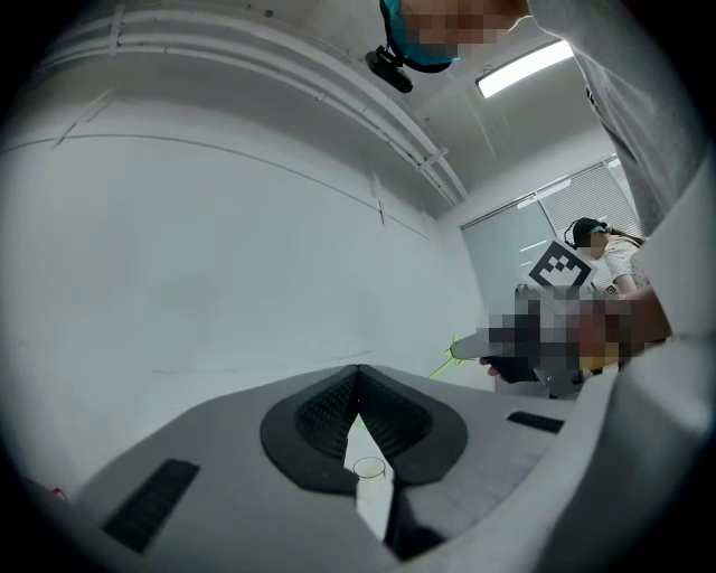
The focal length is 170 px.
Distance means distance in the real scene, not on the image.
How distant is the spot at (398, 215) from the spot at (414, 404)? Answer: 1.63 m
How distant is the spot at (480, 147) from the spot at (480, 175)? Answer: 0.51 m
How distant is the spot at (280, 207) from the spot at (311, 131)? Answer: 0.98 m
Distance of the spot at (480, 175) from the lens? Answer: 1.72 m
Nearer to camera: the spot at (414, 404), or the spot at (280, 207)? Answer: The spot at (414, 404)
Find the depth of the spot at (480, 147). Answer: 1.68 m
From the camera, how far is the spot at (446, 240)? Answer: 2.06 m
What's the camera depth reading for the spot at (398, 215)? Answer: 1.49 m
